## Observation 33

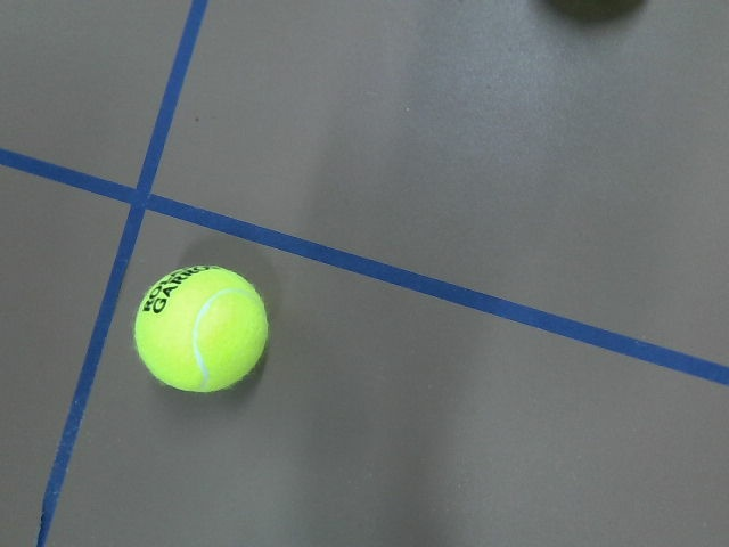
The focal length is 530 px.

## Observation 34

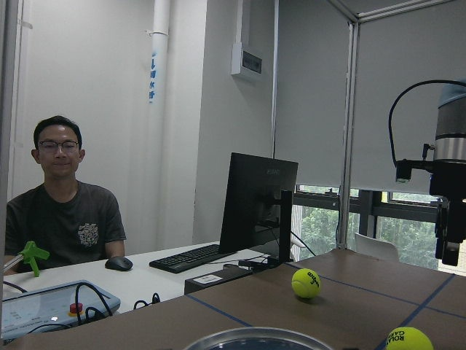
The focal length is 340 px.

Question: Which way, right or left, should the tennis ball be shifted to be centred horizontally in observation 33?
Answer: Right

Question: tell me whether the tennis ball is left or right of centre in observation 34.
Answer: Right

